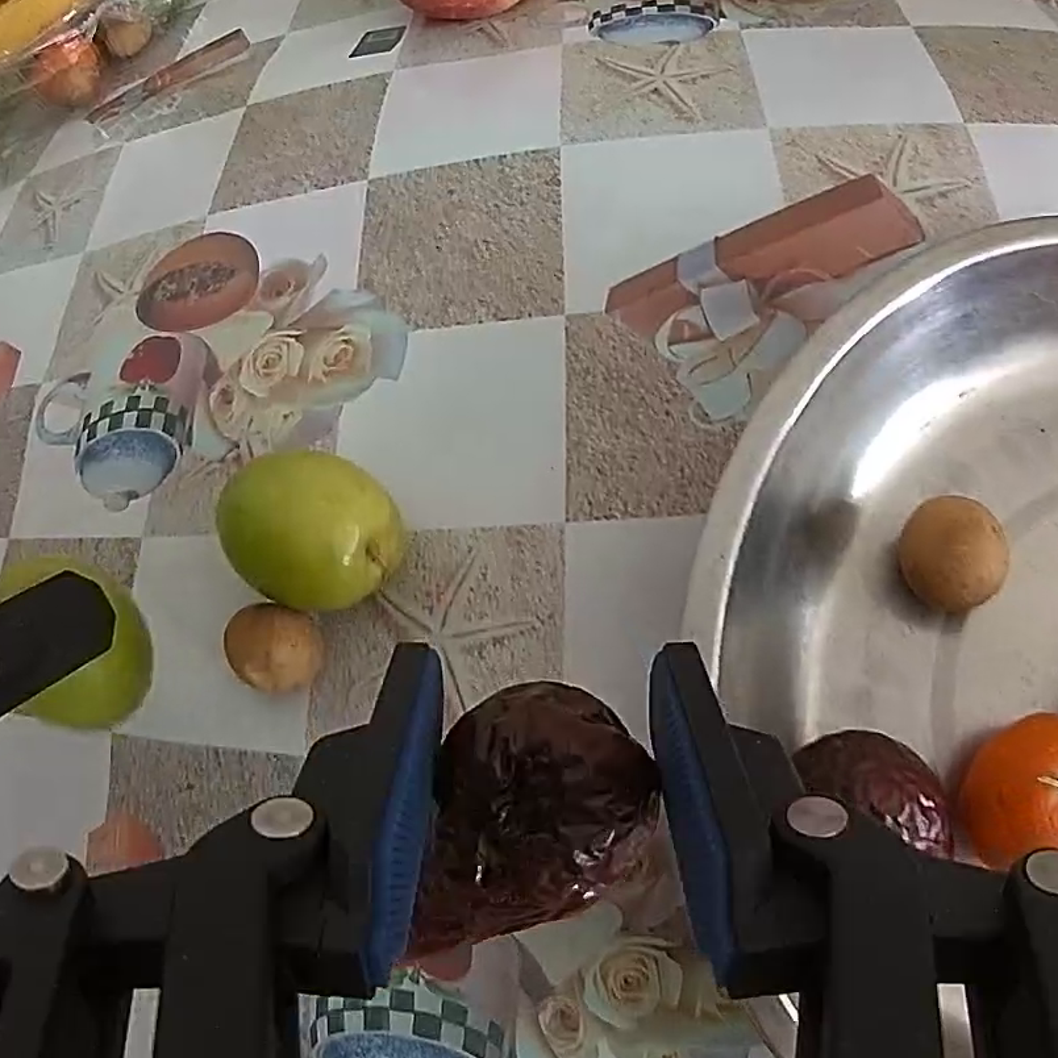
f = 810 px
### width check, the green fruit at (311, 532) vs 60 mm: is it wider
No.

